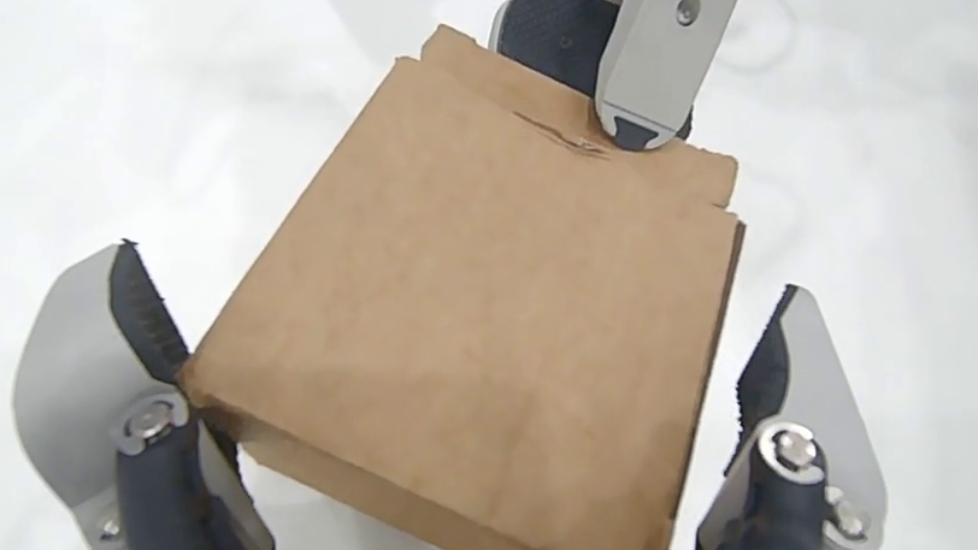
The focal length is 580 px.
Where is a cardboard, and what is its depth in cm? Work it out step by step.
Position in the image: (472, 336)
Endpoints: (286, 216), (700, 406)
Size in pixels = √((700 - 286)² + (406 - 216)²) = 456 px
True size ≈ 8.3 cm
Depth = focal length × true size / size in pixels = 580 × 8.3 / 456 = 10.6 cm
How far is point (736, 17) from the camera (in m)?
0.277
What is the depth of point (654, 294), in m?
0.114
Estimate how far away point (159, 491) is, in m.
0.070
